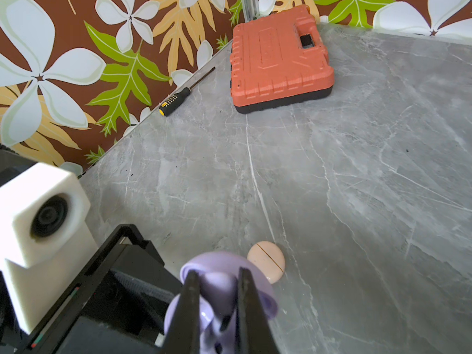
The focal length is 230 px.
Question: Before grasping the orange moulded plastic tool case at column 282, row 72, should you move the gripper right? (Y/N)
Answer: Y

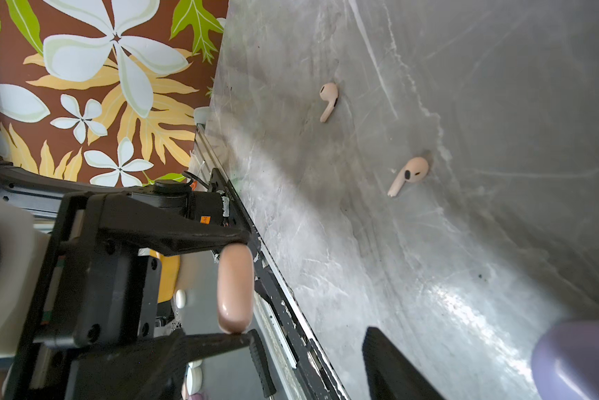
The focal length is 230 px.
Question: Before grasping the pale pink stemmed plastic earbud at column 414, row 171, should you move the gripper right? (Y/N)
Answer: Y

